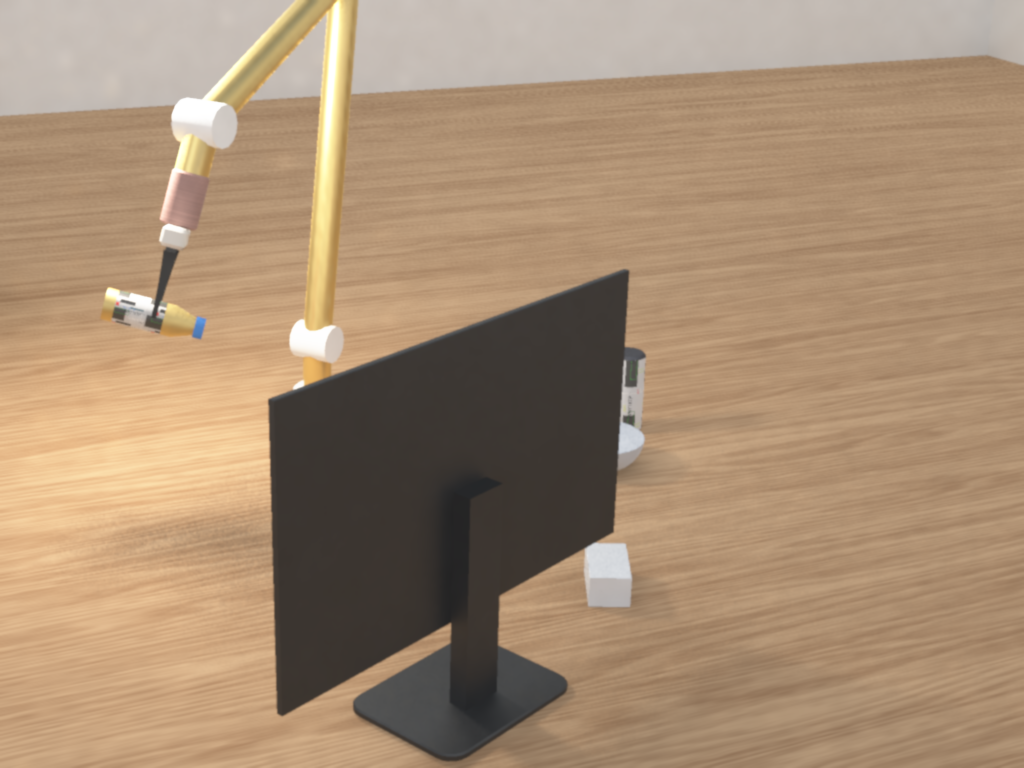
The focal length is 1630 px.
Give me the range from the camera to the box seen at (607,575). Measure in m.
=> about 2.11 metres
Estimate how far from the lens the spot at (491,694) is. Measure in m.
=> about 1.91 metres
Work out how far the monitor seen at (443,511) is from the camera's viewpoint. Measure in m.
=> about 1.78 metres
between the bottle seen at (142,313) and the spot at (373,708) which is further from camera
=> the bottle seen at (142,313)
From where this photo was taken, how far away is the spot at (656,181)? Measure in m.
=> about 4.15 metres
